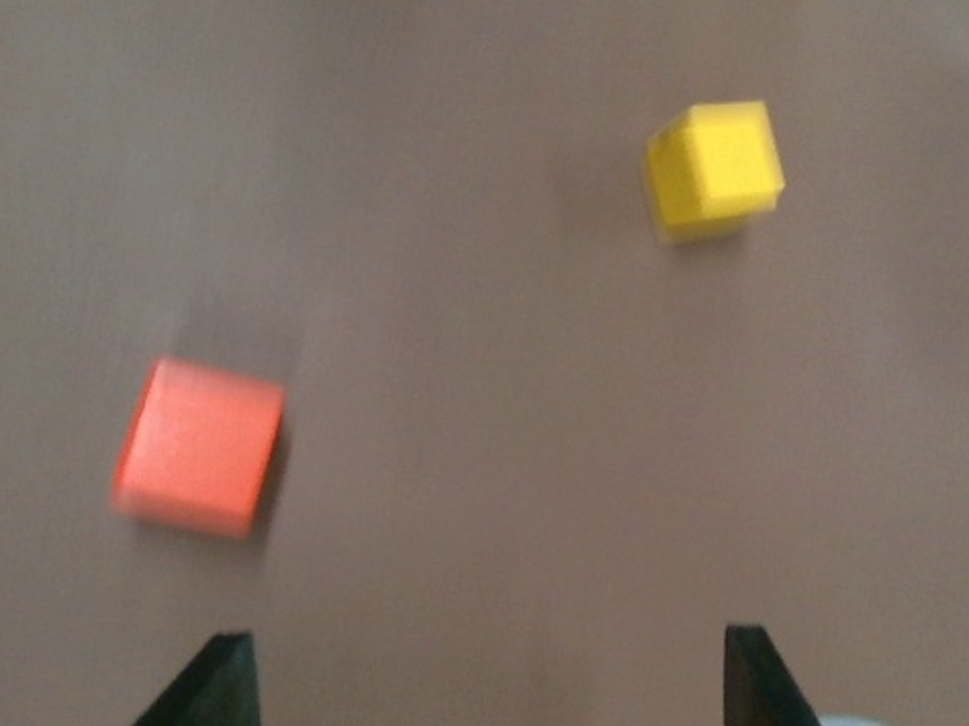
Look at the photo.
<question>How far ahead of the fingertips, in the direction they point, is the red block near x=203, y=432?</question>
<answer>0.130 metres</answer>
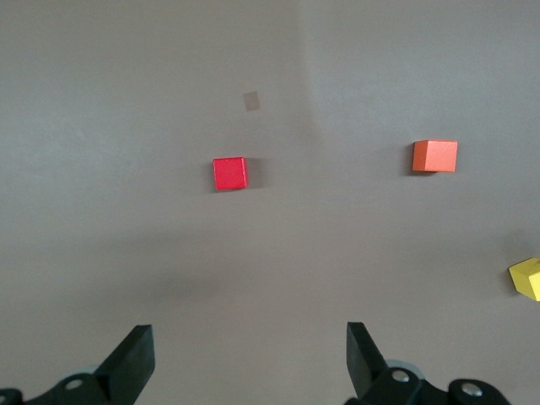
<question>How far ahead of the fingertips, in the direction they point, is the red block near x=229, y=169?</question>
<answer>0.358 metres</answer>
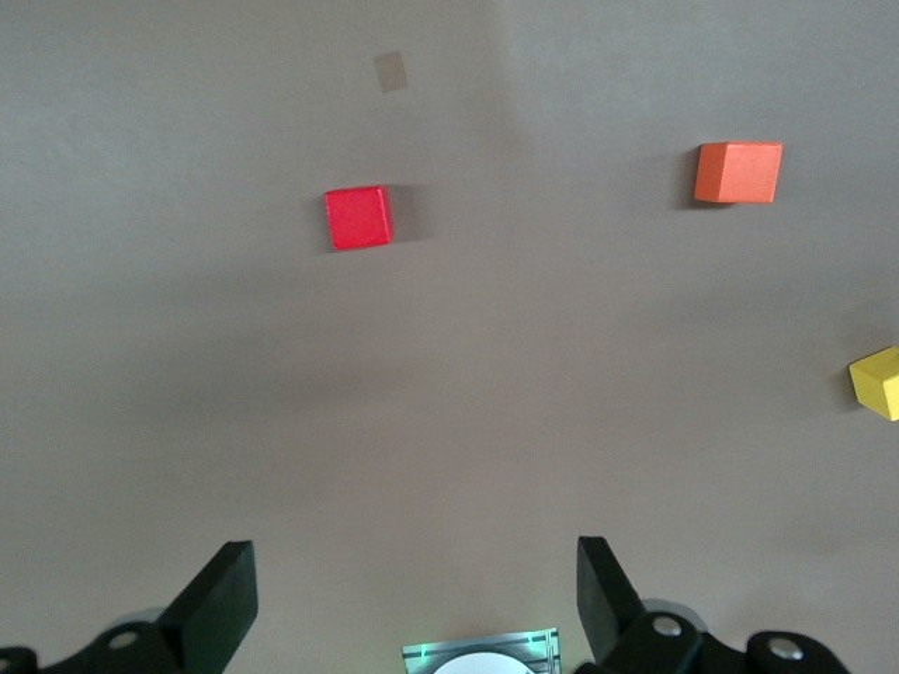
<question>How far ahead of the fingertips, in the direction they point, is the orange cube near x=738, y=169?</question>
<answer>0.307 metres</answer>
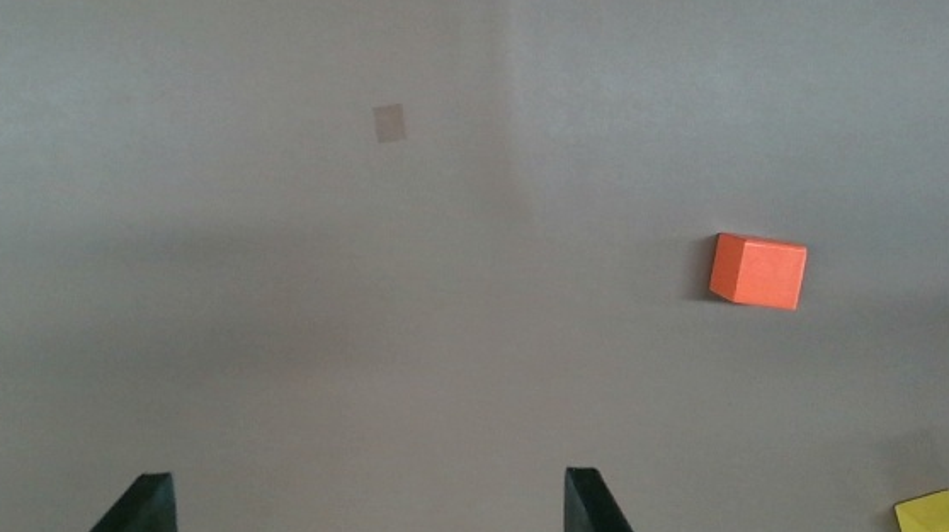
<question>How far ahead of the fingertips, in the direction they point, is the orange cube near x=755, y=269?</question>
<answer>0.334 metres</answer>
